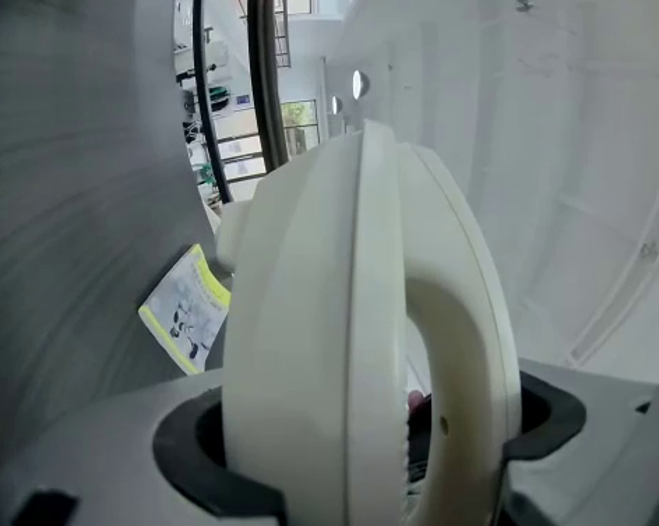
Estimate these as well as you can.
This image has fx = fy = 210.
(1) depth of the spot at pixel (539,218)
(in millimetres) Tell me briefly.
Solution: The z-distance from the camera to the spot at pixel (539,218) is 1703 millimetres.
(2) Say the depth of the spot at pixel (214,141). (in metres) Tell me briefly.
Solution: From where the picture was taken, the spot at pixel (214,141) is about 0.600 metres away.
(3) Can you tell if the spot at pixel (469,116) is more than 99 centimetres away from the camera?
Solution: Yes
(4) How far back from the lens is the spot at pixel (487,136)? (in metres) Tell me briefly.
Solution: The depth of the spot at pixel (487,136) is 2.181 metres.
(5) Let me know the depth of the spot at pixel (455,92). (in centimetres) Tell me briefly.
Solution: Seen from the camera, the spot at pixel (455,92) lies at a depth of 245.5 centimetres.
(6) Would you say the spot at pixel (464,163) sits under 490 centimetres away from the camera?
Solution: Yes
